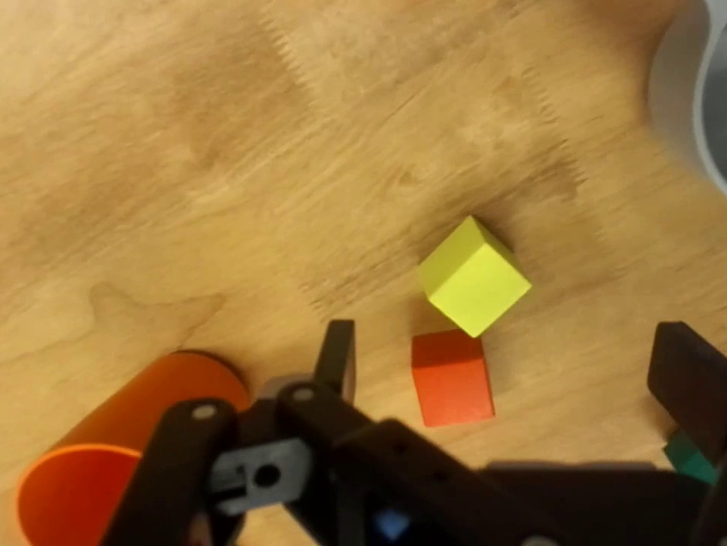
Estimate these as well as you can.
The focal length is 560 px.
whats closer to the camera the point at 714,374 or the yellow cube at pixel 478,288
The point at 714,374
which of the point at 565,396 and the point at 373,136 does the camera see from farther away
The point at 565,396
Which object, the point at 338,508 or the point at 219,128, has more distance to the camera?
The point at 219,128
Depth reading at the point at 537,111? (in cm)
About 22.2cm
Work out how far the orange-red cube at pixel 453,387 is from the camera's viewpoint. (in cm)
About 24.3cm
